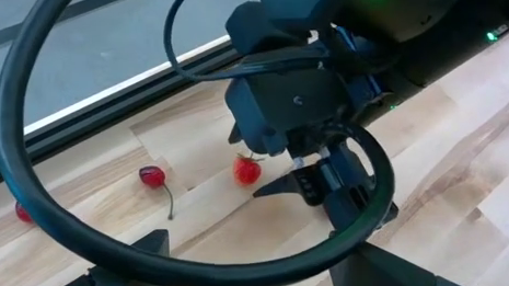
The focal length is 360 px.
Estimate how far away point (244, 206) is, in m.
0.325
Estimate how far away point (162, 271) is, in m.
0.075
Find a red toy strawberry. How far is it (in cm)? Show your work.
Location: (247, 168)
Edge pixels: (233, 169), (261, 169)
Size in pixels = 261 − 233 = 28 px
True size ≈ 2.6 cm
Distance from the camera = focal length × true size / size in pixels = 360 × 2.6 / 28 = 33.4 cm
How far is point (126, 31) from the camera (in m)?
1.519
